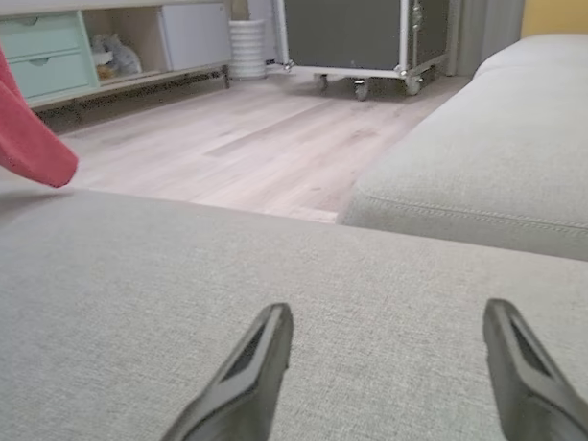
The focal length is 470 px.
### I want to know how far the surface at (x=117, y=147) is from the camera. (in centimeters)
210.8 centimeters

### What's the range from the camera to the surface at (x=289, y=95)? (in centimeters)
291.9 centimeters

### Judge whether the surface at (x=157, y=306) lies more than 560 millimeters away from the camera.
No

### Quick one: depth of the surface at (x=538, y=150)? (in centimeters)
59.5 centimeters

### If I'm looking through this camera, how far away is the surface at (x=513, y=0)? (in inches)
121.7 inches

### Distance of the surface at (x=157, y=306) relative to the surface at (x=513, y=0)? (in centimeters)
352.6 centimeters

